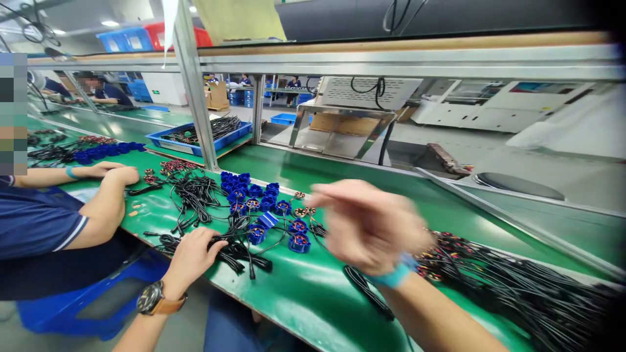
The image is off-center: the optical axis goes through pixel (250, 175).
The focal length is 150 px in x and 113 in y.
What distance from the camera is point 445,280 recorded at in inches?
13.76

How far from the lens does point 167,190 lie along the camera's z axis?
1.966 feet

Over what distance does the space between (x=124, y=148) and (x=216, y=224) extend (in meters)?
0.791

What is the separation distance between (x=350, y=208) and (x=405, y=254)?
121 mm

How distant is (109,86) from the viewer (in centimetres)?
213.8

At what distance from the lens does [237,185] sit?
55.8 cm

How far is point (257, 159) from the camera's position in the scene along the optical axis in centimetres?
87.6

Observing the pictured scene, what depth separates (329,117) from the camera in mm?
1221

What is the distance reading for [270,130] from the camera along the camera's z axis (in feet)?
4.965

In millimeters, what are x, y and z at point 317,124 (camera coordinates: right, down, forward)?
(551, -559, 1262)

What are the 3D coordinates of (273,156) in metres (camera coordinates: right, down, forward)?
(0.132, -0.141, 0.873)

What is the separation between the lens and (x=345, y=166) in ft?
2.763

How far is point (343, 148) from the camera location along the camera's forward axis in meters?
0.979

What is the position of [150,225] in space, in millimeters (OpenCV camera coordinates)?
(-294, 193, 450)
